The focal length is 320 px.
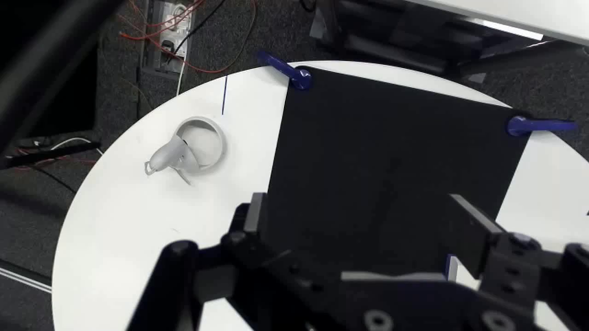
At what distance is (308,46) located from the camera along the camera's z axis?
123.6 cm

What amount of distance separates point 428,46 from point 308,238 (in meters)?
0.81

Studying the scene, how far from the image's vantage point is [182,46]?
1.32 m

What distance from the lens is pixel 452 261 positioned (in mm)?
523

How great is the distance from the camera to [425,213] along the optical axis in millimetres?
522

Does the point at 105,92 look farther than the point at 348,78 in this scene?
Yes

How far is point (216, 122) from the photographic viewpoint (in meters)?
0.55

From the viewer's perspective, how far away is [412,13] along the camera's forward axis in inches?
27.37

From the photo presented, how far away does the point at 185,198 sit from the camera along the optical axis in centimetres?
58.8

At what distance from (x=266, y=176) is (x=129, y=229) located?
30.4 cm

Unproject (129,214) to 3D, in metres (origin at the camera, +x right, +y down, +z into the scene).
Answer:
(-0.313, 0.095, 0.613)

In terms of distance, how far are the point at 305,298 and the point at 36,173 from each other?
201.8 centimetres

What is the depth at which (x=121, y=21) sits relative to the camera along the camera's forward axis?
1347 mm

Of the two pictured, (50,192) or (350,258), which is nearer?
(350,258)

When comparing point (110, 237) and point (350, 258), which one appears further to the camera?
point (110, 237)

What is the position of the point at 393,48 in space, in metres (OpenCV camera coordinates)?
(0.350, -0.397, 1.066)

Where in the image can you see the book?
(462,274)

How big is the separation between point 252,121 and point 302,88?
101 millimetres

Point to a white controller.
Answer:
(184, 152)
